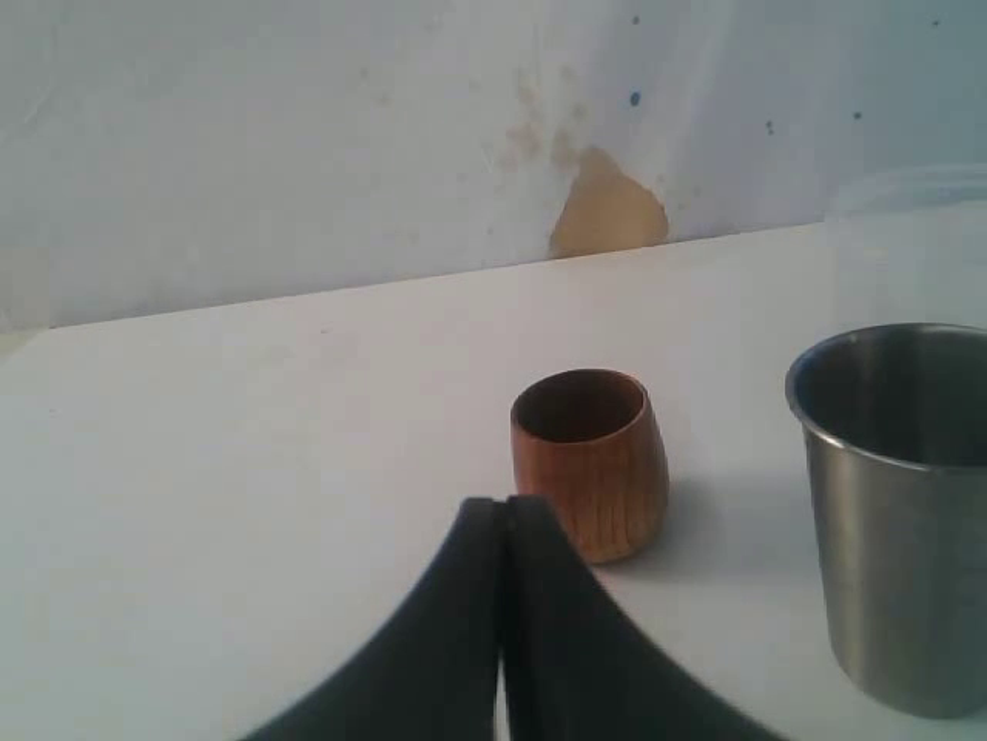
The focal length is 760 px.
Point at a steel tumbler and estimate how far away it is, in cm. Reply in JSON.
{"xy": [902, 510], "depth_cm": 22.2}
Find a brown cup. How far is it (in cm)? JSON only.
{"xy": [591, 460], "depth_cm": 32.2}
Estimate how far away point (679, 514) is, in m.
0.377
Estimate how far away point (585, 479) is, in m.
0.325
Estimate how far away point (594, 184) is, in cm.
69.2
